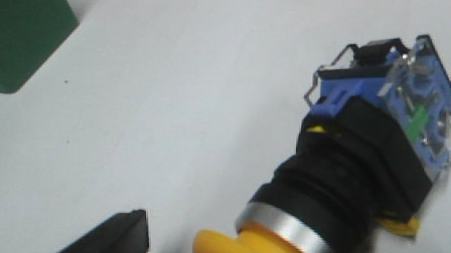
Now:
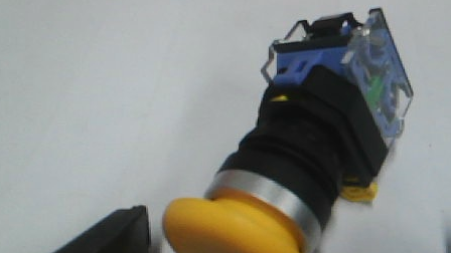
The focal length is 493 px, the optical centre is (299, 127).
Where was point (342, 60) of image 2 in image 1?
[379, 93]
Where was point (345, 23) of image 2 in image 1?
[393, 49]
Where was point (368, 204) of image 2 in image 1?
[411, 238]
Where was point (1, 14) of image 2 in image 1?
[92, 31]
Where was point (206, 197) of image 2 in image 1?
[235, 227]
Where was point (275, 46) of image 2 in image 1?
[319, 73]
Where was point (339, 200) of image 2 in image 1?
[380, 231]
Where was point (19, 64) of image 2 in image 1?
[102, 79]
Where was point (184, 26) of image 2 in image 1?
[250, 42]
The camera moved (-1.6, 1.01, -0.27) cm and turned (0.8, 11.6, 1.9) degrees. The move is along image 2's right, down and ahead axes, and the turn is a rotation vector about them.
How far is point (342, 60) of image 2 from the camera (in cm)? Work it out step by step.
In image 1: (379, 93)
Lens distortion: small
Without the rotation = (379, 93) rotated by (-0.8, -11.6, -1.9) degrees = (277, 99)
Disparity in x = 277 - 342 = -65 px
Pixels from centre = 277 - 299 = -22 px
Depth = (focal length * move right - pixels from centre * move ahead) / disparity = (493 * (-1.6) - (-22) * (-0.27)) / (-65) = (-788.8 - 5.94) / (-65) = -794.74 / (-65) = 12.2 cm
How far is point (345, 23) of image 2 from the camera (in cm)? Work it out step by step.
In image 1: (393, 49)
Lens distortion: small
Without the rotation = (393, 49) rotated by (-0.8, -11.6, -1.9) degrees = (290, 56)
Disparity in x = 290 - 345 = -55 px
Pixels from centre = 290 - 299 = -9 px
Depth = (focal length * move right - pixels from centre * move ahead) / disparity = (493 * (-1.6) - (-9) * (-0.27)) / (-55) = (-788.8 - 2.43) / (-55) = -791.23 / (-55) = 14.4 cm
